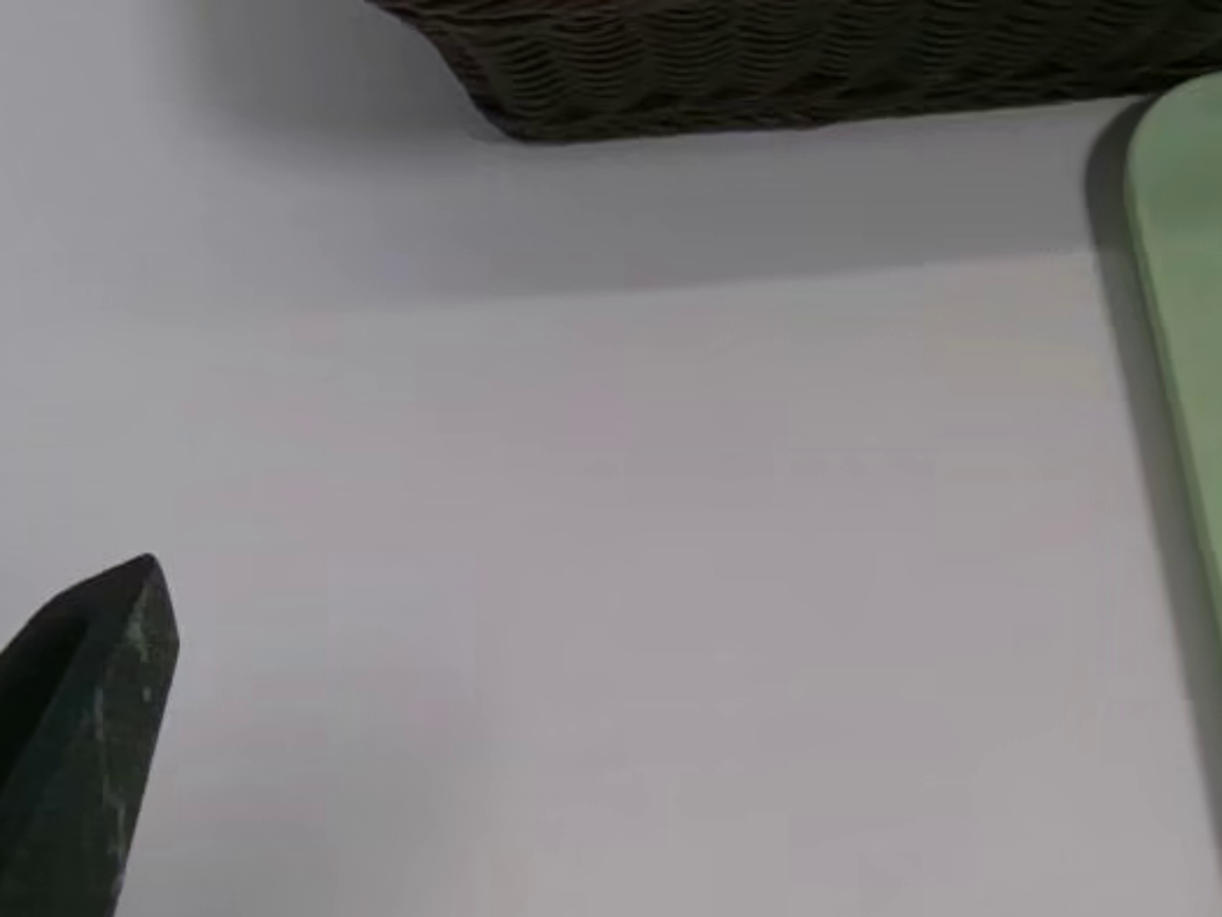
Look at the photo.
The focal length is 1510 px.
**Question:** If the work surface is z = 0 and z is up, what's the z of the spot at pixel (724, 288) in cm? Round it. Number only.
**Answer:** 0

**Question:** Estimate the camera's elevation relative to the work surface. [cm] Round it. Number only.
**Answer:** 35

